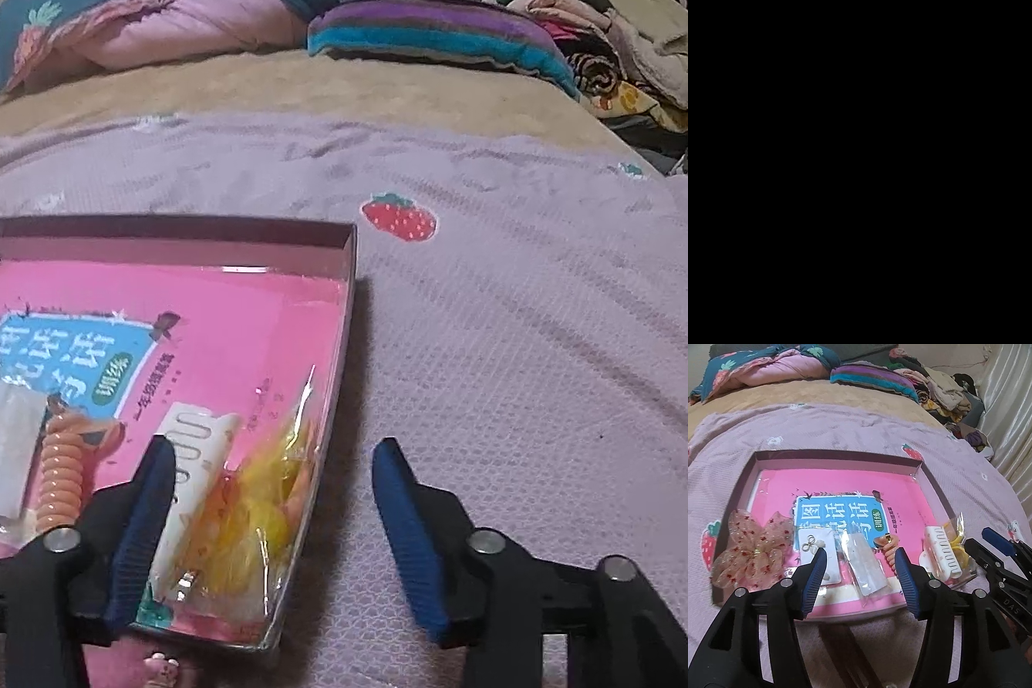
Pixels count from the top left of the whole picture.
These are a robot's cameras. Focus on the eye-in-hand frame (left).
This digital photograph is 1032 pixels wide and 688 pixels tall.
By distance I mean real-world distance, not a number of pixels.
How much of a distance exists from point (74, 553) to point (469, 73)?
104.5cm

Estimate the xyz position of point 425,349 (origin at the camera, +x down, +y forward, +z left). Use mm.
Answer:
(3, 236, -41)

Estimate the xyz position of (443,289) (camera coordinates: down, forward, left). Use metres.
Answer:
(-0.031, 0.271, -0.058)

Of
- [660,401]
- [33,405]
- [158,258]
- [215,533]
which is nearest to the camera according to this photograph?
[215,533]

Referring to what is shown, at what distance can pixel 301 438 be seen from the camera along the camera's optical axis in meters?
0.151

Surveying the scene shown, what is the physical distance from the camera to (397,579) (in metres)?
0.152

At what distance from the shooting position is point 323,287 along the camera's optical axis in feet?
0.912

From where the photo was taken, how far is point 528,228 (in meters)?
0.331

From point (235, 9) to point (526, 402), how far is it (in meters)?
1.164

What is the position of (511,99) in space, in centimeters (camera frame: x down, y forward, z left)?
(-40.7, 69.6, -29.9)

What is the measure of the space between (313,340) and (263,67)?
0.831 metres

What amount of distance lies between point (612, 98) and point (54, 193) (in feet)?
4.879

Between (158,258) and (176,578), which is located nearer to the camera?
(176,578)

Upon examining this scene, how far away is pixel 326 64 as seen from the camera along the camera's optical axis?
0.862 m

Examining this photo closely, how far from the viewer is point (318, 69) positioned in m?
0.815

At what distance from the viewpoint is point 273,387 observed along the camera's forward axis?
0.722ft

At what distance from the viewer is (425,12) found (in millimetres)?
853

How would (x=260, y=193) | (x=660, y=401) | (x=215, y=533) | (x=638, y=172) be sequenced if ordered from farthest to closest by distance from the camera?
(x=638, y=172) > (x=260, y=193) > (x=660, y=401) > (x=215, y=533)

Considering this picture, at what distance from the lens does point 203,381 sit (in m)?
0.219

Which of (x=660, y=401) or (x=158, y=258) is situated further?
(x=158, y=258)

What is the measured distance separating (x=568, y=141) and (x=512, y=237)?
0.351m

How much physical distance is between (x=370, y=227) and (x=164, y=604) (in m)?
0.270

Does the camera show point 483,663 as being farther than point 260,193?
No
